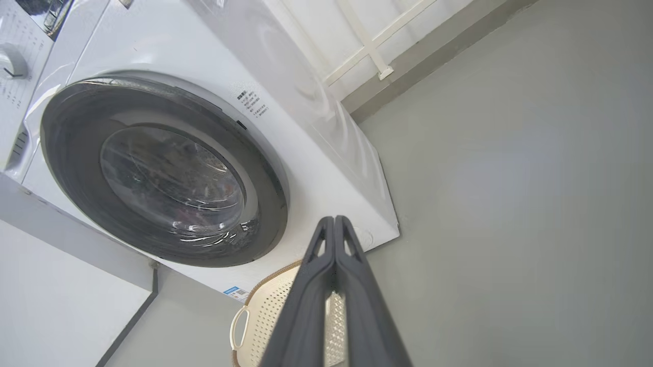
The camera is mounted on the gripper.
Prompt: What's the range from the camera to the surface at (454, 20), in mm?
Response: The surface at (454, 20) sits about 1031 mm away.

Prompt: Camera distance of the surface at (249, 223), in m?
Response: It's roughly 0.532 m from the lens.

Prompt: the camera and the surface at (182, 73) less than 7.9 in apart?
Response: no

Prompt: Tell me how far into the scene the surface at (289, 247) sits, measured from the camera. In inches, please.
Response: Somewhere near 24.3 in.

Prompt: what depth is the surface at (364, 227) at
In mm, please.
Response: Around 569 mm.

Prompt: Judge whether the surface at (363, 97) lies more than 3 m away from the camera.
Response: no

